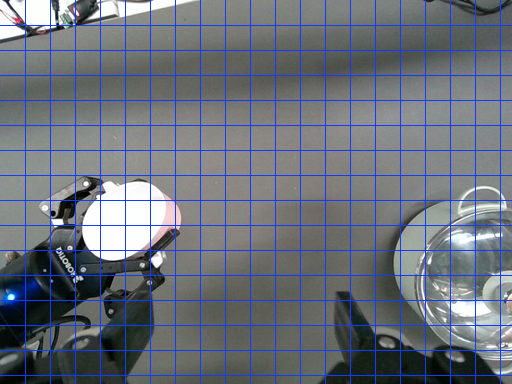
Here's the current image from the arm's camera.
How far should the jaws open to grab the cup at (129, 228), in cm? 9.8
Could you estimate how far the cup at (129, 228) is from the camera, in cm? 31.4
